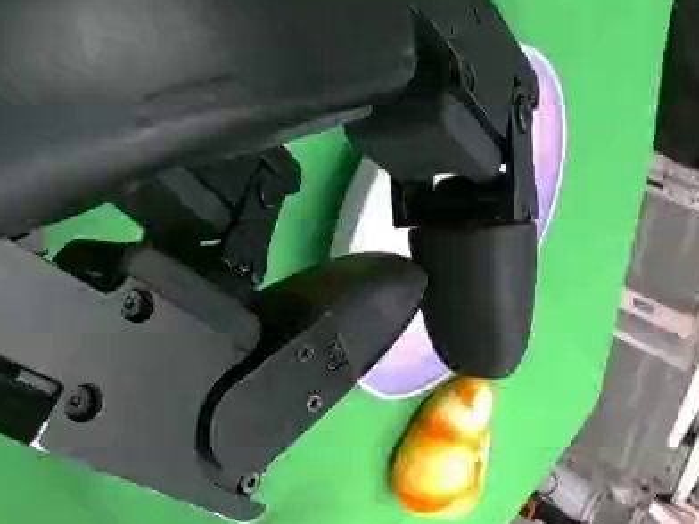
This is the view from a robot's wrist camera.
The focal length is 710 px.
The surface at (66,330) is at a depth of 79 millimetres.
Comparing the surface at (164,423) and the surface at (311,482), the more distant object is the surface at (311,482).
Between the surface at (473,426) and the surface at (134,355), the nearer to the camera turns out to be the surface at (134,355).
Going straight from the surface at (134,355) to the surface at (473,426) covers 407 millimetres.
Measured from the camera, the surface at (72,483) is 263 millimetres away.
Relative to the camera, the surface at (683,300) sits at a depth of 1344 millimetres.
Going straight from the surface at (311,482) to the surface at (683,300) covers 1175 millimetres.
